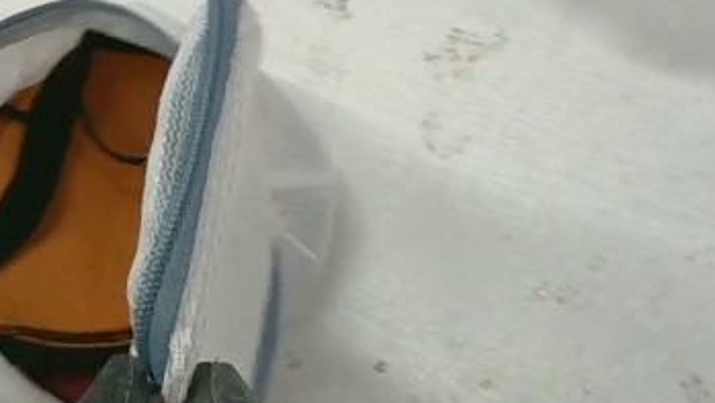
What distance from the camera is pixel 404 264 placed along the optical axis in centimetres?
40.0

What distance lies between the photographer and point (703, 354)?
1.218 feet

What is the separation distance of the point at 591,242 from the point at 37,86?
0.780 ft

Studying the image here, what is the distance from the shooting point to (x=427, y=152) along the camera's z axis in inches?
16.64

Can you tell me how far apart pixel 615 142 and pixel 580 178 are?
0.023 metres

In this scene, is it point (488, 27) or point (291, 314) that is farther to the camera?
point (488, 27)

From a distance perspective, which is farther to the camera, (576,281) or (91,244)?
(576,281)

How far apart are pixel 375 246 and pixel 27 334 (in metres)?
0.159

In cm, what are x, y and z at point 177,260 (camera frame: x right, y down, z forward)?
(-2.8, 0.9, 13.5)

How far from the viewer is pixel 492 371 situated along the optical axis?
37.7 centimetres

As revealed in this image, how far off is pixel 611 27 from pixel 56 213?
0.866 feet

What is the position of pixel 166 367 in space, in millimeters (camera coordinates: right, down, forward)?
(-27, 24, 123)

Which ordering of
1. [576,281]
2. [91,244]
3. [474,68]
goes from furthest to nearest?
[474,68]
[576,281]
[91,244]

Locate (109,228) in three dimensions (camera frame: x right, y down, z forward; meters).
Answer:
(-0.098, 0.010, 0.342)

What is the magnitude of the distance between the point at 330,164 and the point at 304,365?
0.313ft

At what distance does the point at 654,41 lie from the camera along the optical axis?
432 mm

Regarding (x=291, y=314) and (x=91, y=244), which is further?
(x=291, y=314)

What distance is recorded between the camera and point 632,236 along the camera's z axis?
0.395 metres

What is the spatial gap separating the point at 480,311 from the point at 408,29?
14.7 cm

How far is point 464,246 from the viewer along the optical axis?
1.317 feet

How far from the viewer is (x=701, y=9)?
0.436 metres

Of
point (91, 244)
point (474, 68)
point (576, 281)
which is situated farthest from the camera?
point (474, 68)

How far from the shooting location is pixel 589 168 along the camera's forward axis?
0.410m
